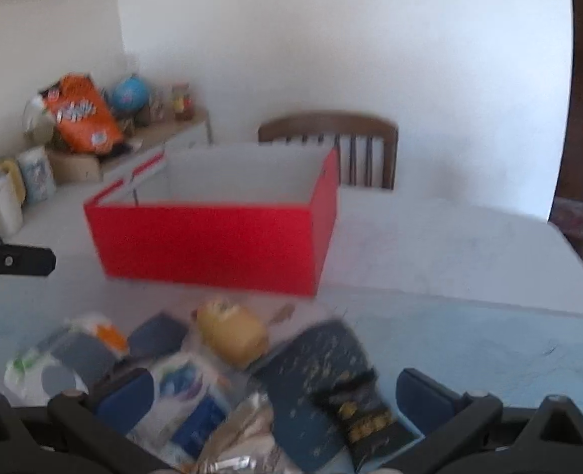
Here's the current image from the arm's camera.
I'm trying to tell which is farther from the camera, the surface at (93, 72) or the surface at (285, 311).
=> The surface at (93, 72).
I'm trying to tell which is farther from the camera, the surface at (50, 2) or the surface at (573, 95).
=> The surface at (573, 95).
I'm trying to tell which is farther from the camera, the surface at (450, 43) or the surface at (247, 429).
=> The surface at (450, 43).
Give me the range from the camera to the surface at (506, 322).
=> 341 millimeters.
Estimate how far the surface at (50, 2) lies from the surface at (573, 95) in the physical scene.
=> 3090 millimeters.
